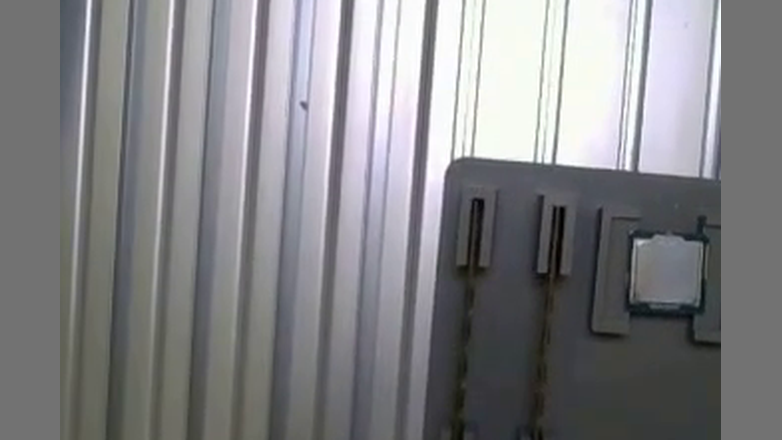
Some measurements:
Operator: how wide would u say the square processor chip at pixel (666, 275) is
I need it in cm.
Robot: 3 cm
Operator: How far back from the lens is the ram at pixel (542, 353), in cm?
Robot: 37 cm
